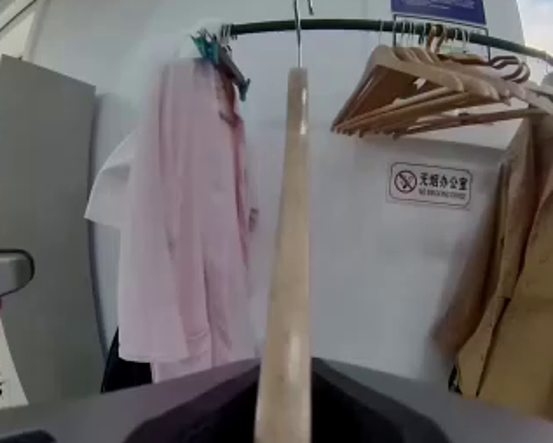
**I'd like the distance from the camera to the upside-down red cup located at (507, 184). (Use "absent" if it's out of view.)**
absent

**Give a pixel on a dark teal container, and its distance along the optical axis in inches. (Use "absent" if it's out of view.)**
absent

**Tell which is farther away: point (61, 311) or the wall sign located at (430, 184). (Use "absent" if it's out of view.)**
point (61, 311)

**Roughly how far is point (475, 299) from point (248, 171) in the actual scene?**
roughly 29.4 inches

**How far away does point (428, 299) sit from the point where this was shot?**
roughly 27.9 inches

